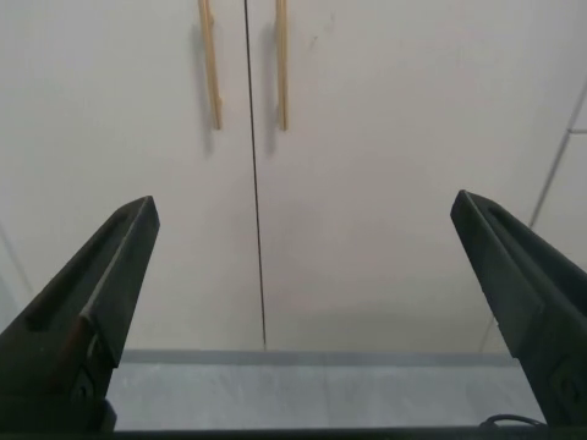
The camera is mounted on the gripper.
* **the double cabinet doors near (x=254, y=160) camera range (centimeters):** 53.0
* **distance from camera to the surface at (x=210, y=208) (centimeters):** 56.4
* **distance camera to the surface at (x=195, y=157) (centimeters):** 52.0
